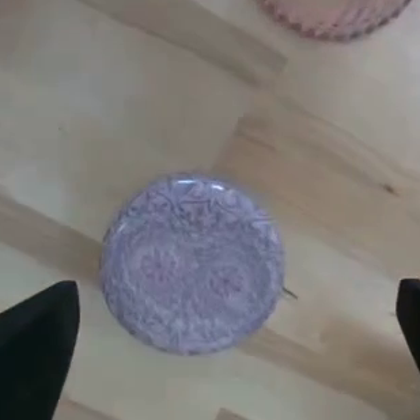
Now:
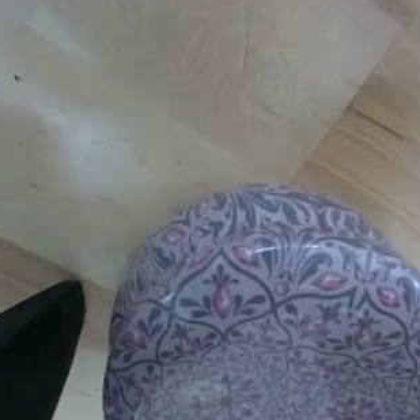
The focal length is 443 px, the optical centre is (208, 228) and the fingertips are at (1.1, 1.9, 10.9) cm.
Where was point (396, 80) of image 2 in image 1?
[260, 117]
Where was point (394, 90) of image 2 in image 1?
[260, 122]
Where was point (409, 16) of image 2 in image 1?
[258, 83]
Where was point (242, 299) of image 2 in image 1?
[157, 205]
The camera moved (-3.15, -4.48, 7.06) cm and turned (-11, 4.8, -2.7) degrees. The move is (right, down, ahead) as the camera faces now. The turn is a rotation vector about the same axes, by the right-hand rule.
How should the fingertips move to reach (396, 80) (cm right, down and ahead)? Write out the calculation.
Same point in image 1: (260, 117)
Lens distortion: small
Without the rotation = (260, 117) rotated by (11, -4.8, 2.7) degrees = (232, 24)
Parallax in x = 232 - 396 = -164 px
Pixels from centre = 232 - 208 = 24 px
Depth = (focal length * move right - pixels from centre * move ahead) / parallax = (443 * (-3.15) - 24 * 7.06) / (-164) = (-1395.45 - 169.44) / (-164) = -1564.89 / (-164) = 9.5 cm
Right of the camera = (x - centre x) * depth / focal length = (396 - 208) * 9.5 / 443 = 4.0 cm
Down from the camera = (y - centre y) * depth / focal length = (80 - 228) * 9.5 / 443 = -3.2 cm
Offset = (right, down, depth) - fingertips = (4.0, -3.2, 9.5) - (1.1, 1.9, 10.9) = (2.9, -5.1, -1.4) cm
Between the fingers? no
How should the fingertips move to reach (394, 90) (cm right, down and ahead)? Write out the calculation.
Same point in image 1: (260, 122)
Lens distortion: small
Without the rotation = (260, 122) rotated by (11, -4.8, 2.7) degrees = (232, 30)
Parallax in x = 232 - 394 = -162 px
Pixels from centre = 232 - 208 = 24 px
Depth = (focal length * move right - pixels from centre * move ahead) / parallax = (443 * (-3.15) - 24 * 7.06) / (-162) = (-1395.45 - 169.44) / (-162) = -1564.89 / (-162) = 9.7 cm
Right of the camera = (x - centre x) * depth / focal length = (394 - 208) * 9.7 / 443 = 4.1 cm
Down from the camera = (y - centre y) * depth / focal length = (90 - 228) * 9.7 / 443 = -3.0 cm
Offset = (right, down, depth) - fingertips = (4.1, -3.0, 9.7) - (1.1, 1.9, 10.9) = (3.0, -4.9, -1.2) cm
Between the fingers? no
